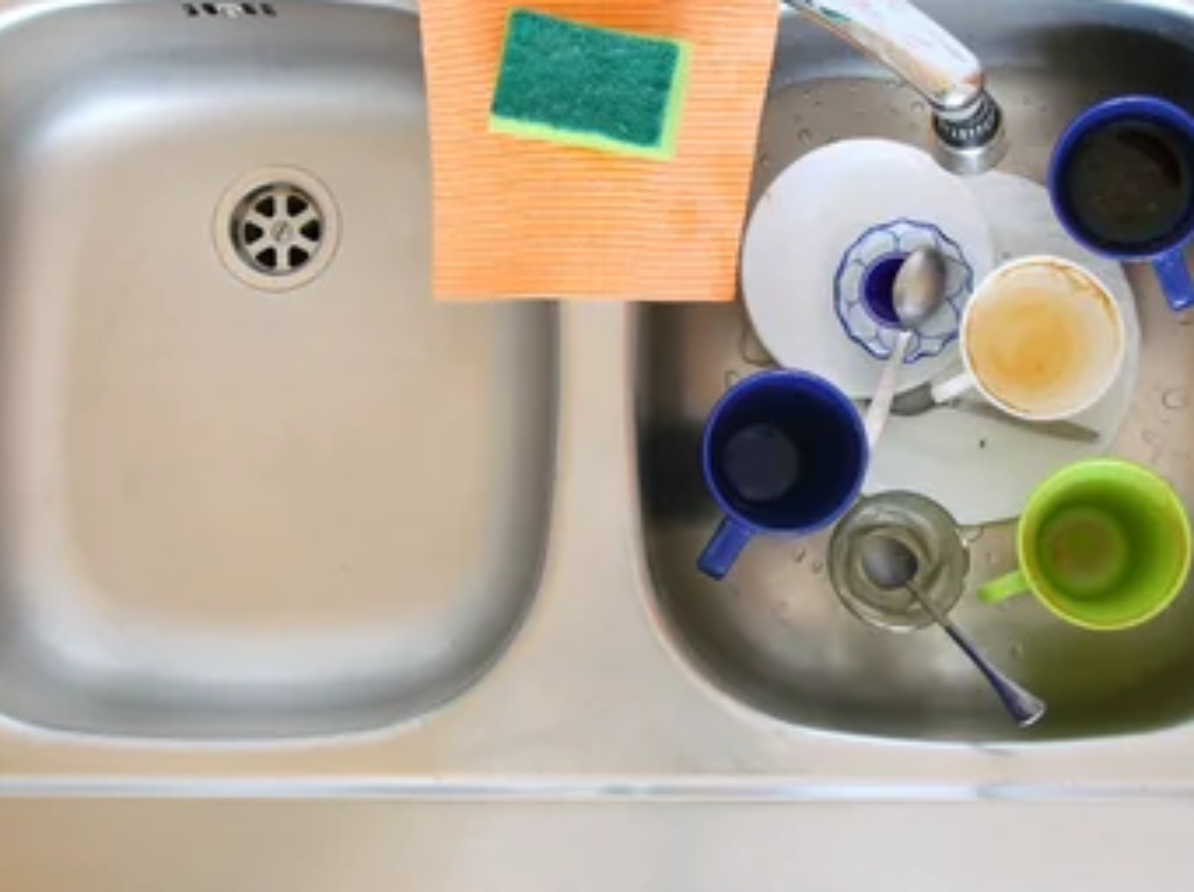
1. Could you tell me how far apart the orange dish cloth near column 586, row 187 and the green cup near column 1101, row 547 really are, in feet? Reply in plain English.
Measured in 3D, the distance from the orange dish cloth near column 586, row 187 to the green cup near column 1101, row 547 is 1.0 ft.
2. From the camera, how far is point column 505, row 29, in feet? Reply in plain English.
The distance between the lens and point column 505, row 29 is 4.0 ft.
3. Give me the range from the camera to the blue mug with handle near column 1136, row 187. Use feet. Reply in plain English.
The distance between the lens and the blue mug with handle near column 1136, row 187 is 4.0 ft.
